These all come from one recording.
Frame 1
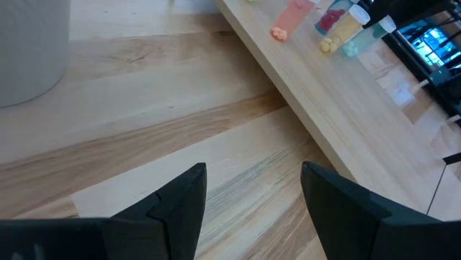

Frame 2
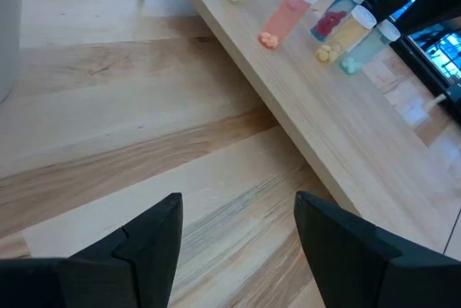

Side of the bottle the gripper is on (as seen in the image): left
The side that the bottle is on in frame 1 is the right.
